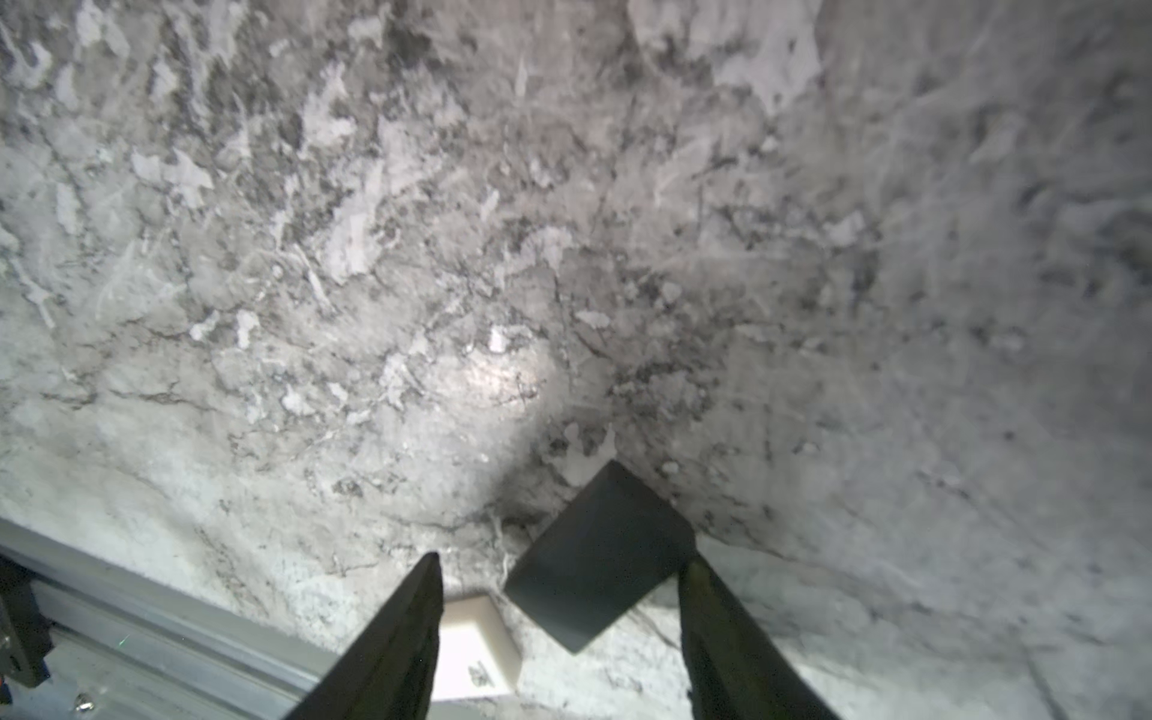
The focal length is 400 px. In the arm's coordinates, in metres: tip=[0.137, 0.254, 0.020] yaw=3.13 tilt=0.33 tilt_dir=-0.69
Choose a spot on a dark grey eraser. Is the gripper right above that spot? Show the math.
Dark grey eraser: at (596, 555)
Where the gripper would land: (564, 580)
Error right in the picture ≈ 0.007 m
Error up in the picture ≈ 0.009 m
Picture right, in the arm's axes = (cos(yaw), sin(yaw)) = (cos(3.13), sin(3.13)) = (-1.000, 0.012)
Picture up, in the arm's axes = (-sin(yaw), cos(yaw)) = (-0.012, -1.000)
Move = error right * picture right + error up * picture up = 0.007 * (-1.000, 0.012) + 0.009 * (-0.012, -1.000) = (-0.007, -0.009) m
Target = tip + move = (0.137, 0.254) + (-0.007, -0.009) = (0.130, 0.245) m
Length of the move = sqrt((-0.007)^2 + (-0.009)^2) = 0.011 m
Lined up (within 0.02 m)? 0.011 < 0.02, so yes
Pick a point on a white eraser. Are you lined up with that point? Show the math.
White eraser: at (478, 648)
Where the gripper would land: (564, 580)
Error right in the picture ≈ -0.026 m
Error up in the picture ≈ -0.030 m
Picture right, in the arm's axes = (cos(yaw), sin(yaw)) = (cos(3.13), sin(3.13)) = (-1.000, 0.012)
Picture up, in the arm's axes = (-sin(yaw), cos(yaw)) = (-0.012, -1.000)
Move = error right * picture right + error up * picture up = -0.026 * (-1.000, 0.012) + (-0.030) * (-0.012, -1.000) = (0.026, 0.030) m
Target = tip + move = (0.137, 0.254) + (0.026, 0.030) = (0.163, 0.284) m
Length of the move = sqrt(0.026^2 + 0.030^2) = 0.040 m
Lined up (within 0.02 m)? 0.040 >= 0.02, so no
